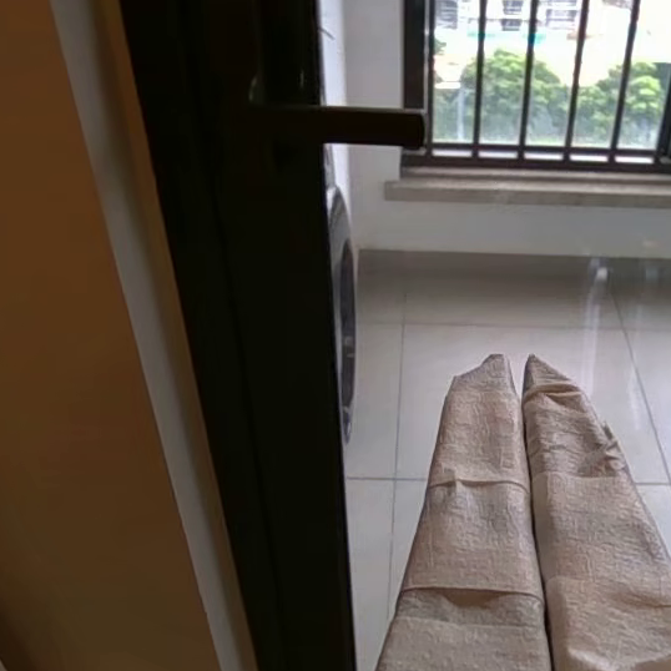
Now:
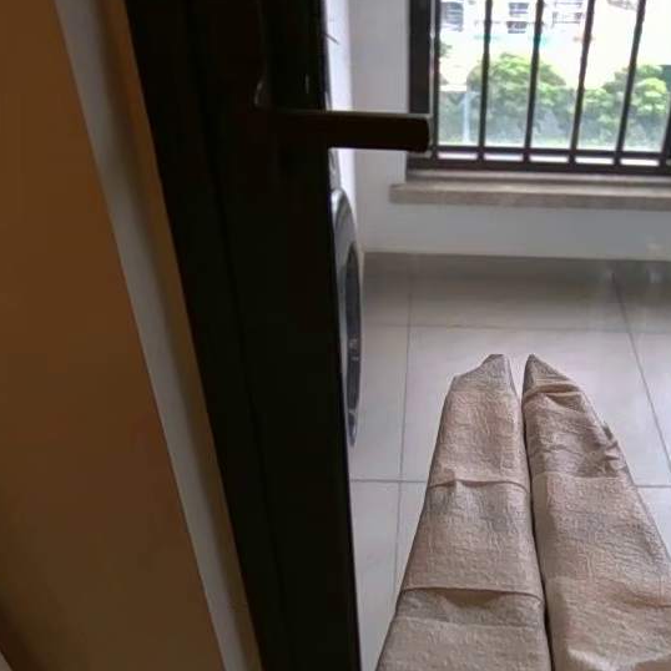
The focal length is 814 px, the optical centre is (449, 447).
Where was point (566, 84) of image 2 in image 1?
[561, 81]
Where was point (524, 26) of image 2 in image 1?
[518, 24]
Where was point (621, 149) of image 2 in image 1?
[615, 146]
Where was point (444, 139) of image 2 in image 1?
[438, 136]
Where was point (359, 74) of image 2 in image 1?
[354, 69]
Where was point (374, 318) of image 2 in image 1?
[369, 316]
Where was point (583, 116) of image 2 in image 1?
[577, 114]
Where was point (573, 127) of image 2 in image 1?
[567, 125]
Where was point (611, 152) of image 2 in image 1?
[606, 150]
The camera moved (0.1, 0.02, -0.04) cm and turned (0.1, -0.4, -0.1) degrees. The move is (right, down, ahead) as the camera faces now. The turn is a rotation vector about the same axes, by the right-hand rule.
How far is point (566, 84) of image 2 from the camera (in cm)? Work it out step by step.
Same point in image 1: (561, 81)
Lens distortion: small
With the camera's turn undone = (561, 81) rotated by (-0.1, 0.4, 0.1) degrees = (567, 83)
Parallax in x = 567 − 566 = 1 px, too small to triangulate
Depth by eye ≈ 198.3 cm
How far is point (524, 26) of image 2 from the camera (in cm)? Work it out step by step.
Same point in image 1: (518, 24)
Lens distortion: too large to triangulate
Depth by eye ≈ 188.7 cm
